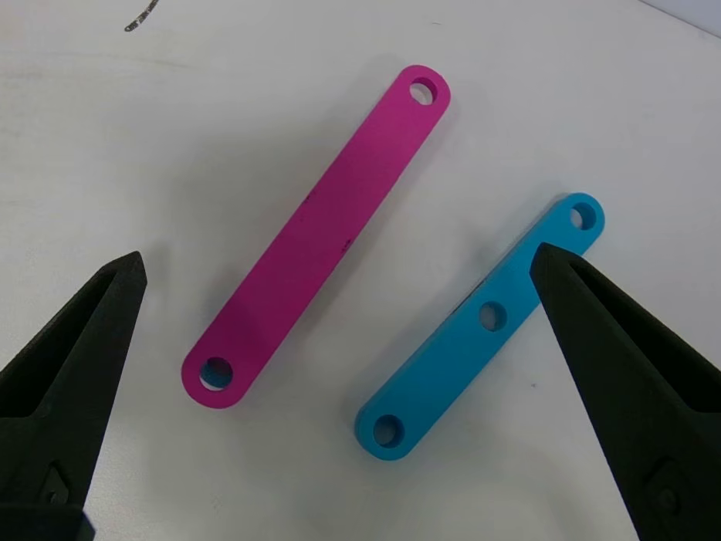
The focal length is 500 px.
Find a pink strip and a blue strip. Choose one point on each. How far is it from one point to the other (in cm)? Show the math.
Pink strip: at (260, 313), depth ≈ 14.6 cm
Blue strip: at (438, 371), depth ≈ 15.6 cm
Gap in the image plane ≈ 5.8 cm
Depth gap = 15.6 − 14.6 = 1.0 cm
Total distance = √(gap in the image plane² + depth gap²) = √(5.8² + 1.0²) = 5.9 cm
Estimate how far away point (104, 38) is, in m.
0.163
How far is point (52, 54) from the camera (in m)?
0.159
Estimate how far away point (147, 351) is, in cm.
15.0
